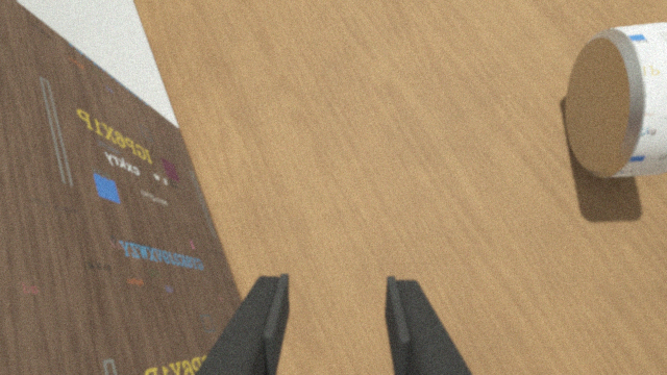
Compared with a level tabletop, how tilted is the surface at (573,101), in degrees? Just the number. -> 90
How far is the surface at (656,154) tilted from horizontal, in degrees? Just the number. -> 66
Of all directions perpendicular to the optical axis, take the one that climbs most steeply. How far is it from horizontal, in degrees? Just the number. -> 20
